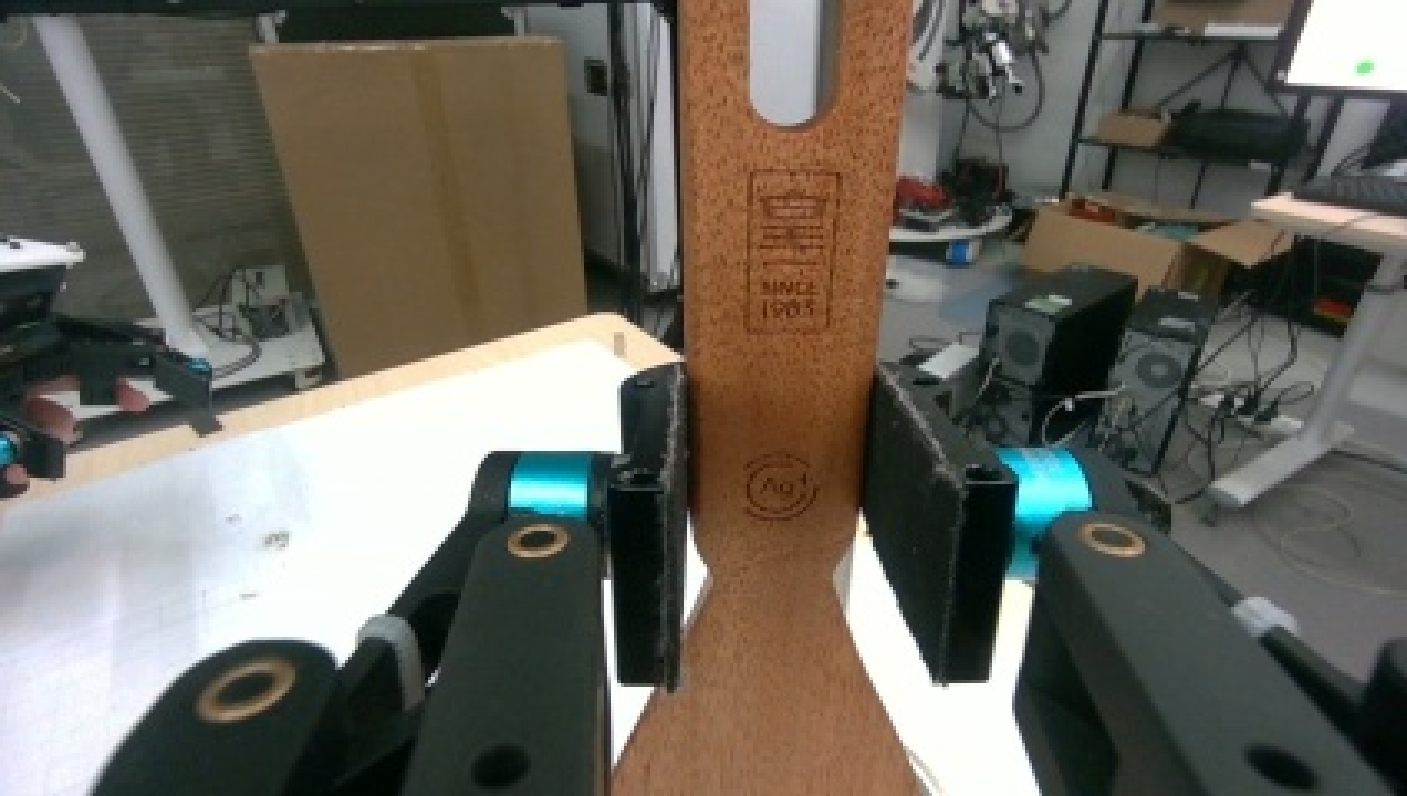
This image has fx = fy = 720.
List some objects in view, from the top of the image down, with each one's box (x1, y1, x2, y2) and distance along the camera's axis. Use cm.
large cardboard box: [252, 40, 587, 375], 190.8 cm
open cardboard box: [1022, 192, 1294, 298], 236.5 cm
white desk: [1208, 196, 1407, 507], 157.4 cm
black computer tower: [972, 265, 1138, 444], 157.0 cm
black computer tower: [1092, 289, 1218, 474], 154.4 cm
white desk: [0, 315, 1035, 796], 54.0 cm

